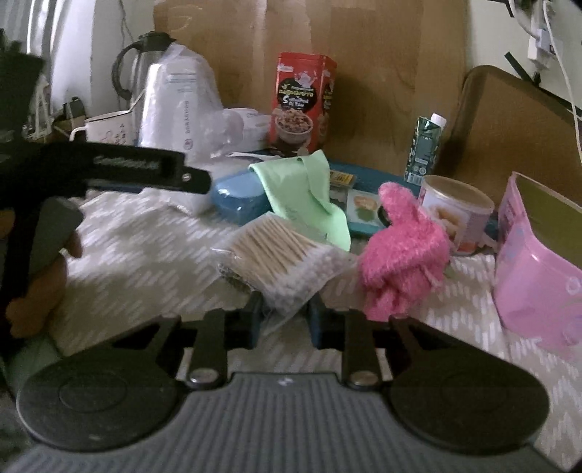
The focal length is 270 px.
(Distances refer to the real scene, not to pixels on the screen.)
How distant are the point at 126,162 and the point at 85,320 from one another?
0.109 m

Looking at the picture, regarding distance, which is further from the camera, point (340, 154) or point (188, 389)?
point (340, 154)

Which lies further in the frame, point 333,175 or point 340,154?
point 340,154

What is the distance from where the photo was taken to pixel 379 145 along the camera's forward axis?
0.493 m

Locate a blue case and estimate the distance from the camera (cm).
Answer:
[236,198], 23.0 cm

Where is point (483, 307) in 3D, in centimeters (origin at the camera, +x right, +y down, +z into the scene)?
(15.4, 5.6, 16.3)

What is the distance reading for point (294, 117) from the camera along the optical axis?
0.430 meters

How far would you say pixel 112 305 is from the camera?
15.4 cm

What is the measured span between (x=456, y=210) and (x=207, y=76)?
0.305m

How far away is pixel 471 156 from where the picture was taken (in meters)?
0.408

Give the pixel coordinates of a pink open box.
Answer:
[538, 262]

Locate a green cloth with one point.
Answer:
[309, 197]

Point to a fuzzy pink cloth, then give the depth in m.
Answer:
(400,251), 0.151 m

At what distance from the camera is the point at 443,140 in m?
0.434

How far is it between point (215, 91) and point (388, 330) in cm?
31.8

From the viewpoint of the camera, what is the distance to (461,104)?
384 mm

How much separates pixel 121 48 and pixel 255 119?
0.586m

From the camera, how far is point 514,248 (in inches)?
6.63

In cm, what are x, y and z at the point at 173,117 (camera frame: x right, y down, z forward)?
(-12.3, -13.0, 26.5)

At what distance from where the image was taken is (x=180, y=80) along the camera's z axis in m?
0.249

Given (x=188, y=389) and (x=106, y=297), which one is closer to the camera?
(x=188, y=389)
